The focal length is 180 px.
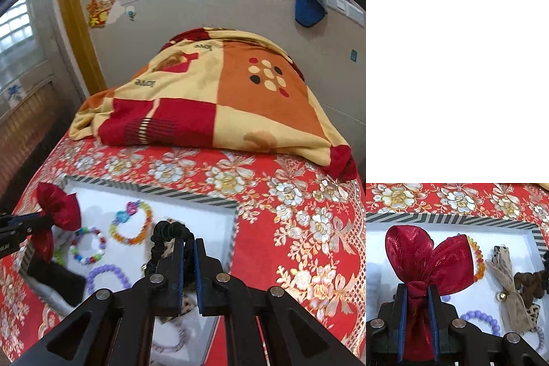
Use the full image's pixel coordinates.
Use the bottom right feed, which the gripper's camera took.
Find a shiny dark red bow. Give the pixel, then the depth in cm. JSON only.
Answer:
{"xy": [428, 258], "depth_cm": 12.6}

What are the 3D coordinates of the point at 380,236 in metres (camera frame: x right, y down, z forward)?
(-0.099, -0.048, 0.212)

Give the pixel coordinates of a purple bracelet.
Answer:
[480, 316]

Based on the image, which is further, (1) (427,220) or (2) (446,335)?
(1) (427,220)

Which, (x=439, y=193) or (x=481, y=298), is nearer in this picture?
(x=481, y=298)

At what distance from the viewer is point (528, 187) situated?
394mm

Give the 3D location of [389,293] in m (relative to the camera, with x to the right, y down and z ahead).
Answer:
(-0.078, 0.023, 0.197)

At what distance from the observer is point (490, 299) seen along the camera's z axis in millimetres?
245

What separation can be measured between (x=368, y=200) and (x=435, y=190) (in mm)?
115

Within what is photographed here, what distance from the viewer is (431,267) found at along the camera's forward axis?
0.125 meters

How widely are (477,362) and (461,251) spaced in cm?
9.4

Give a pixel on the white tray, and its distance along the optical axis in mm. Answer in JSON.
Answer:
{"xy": [424, 219], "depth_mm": 217}

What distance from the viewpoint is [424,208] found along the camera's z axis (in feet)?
0.842

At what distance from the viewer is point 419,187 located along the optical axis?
0.874 ft

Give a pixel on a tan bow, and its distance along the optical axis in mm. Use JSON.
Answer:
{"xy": [507, 287], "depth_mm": 241}

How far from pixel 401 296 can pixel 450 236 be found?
0.167 meters

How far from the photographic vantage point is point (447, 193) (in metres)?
0.284

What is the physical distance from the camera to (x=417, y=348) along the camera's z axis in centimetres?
11.9

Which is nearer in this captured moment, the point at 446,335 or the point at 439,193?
the point at 446,335

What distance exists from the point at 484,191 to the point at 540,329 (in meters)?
0.268

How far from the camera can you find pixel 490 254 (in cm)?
26.8

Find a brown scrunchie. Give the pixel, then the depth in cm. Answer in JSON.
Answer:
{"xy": [529, 284], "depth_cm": 25.9}
